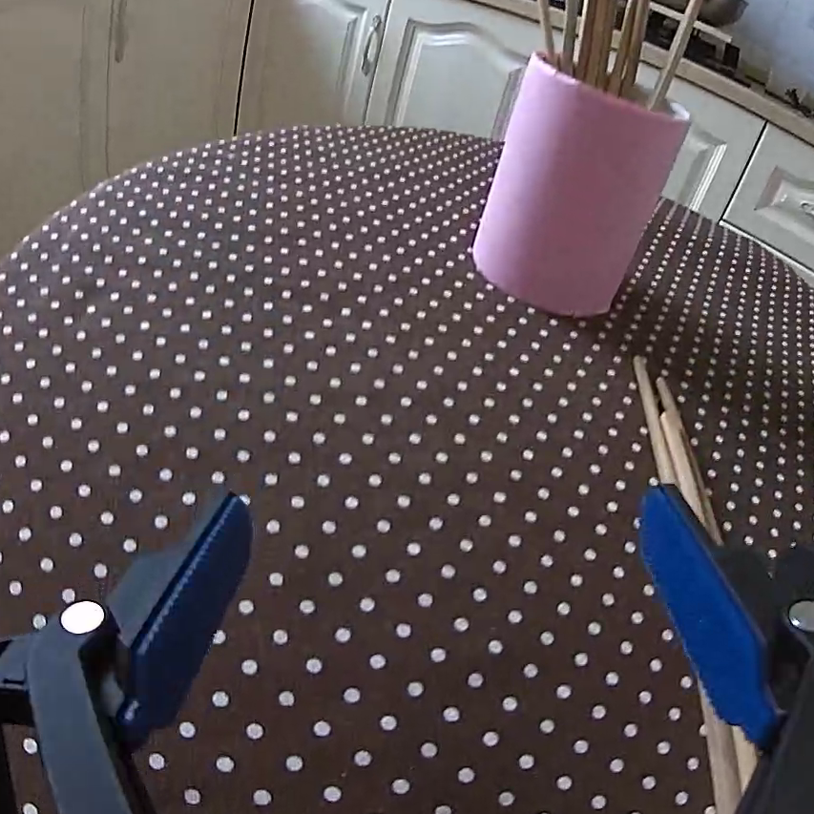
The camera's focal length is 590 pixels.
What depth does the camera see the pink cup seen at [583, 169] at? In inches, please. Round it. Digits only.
9
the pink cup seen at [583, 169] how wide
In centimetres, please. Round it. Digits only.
7
